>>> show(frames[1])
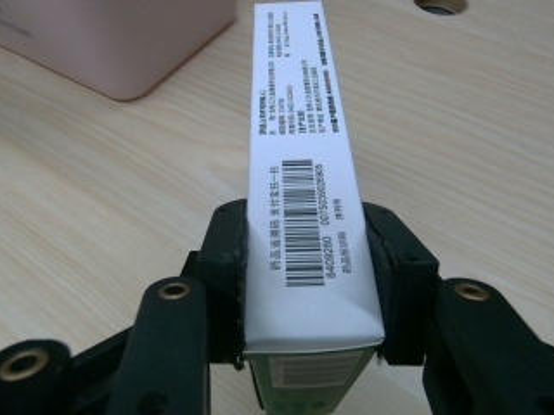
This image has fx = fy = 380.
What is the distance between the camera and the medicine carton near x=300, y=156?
11.1 centimetres.
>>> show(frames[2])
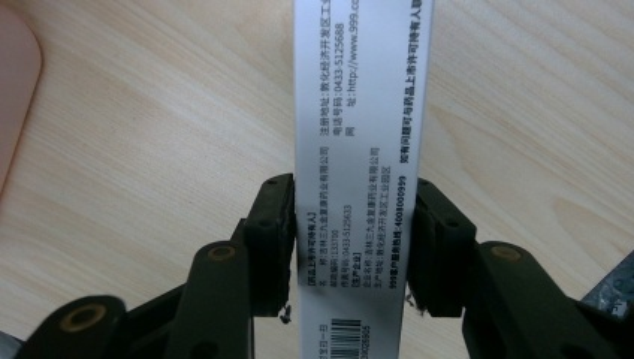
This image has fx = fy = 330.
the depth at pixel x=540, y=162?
16.9 centimetres.
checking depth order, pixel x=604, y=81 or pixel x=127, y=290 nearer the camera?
Pixel x=604, y=81.
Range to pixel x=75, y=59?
15.8 centimetres.
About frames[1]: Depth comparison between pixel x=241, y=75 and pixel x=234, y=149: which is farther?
Pixel x=241, y=75.
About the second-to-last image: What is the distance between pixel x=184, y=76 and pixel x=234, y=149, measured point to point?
8.6 centimetres.
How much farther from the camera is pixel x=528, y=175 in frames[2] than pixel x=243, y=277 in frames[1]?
9.0 centimetres.
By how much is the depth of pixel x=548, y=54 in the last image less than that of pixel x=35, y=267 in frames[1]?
4.4 centimetres.
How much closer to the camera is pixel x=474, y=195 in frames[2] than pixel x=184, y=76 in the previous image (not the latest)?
11.0 centimetres.
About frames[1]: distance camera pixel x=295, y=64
15.6 centimetres.
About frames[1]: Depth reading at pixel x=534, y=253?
20.6 centimetres.
